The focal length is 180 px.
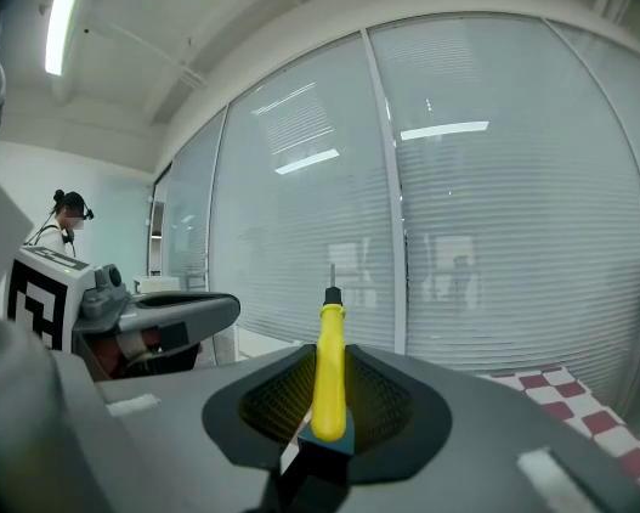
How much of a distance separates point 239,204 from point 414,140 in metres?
0.824

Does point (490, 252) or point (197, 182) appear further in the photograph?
point (197, 182)

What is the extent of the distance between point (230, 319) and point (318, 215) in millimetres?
551

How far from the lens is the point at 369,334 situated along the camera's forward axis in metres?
0.547

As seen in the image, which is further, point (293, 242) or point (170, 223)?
point (170, 223)

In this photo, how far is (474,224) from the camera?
40.6 cm

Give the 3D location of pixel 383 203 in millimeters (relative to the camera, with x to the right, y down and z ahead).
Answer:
(195, -166, 540)

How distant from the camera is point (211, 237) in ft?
3.354

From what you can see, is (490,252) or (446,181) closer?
(490,252)

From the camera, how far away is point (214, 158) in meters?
1.077

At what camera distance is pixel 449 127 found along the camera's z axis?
16.88 inches

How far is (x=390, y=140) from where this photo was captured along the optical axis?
52.6 cm

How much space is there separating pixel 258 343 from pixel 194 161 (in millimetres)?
1505

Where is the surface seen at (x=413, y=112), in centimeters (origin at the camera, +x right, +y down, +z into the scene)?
(30.8, -49.7, 48.7)

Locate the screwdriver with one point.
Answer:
(328, 366)

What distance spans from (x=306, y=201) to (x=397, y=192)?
0.334 metres

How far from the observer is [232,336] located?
0.899 metres

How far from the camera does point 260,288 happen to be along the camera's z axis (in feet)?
2.602
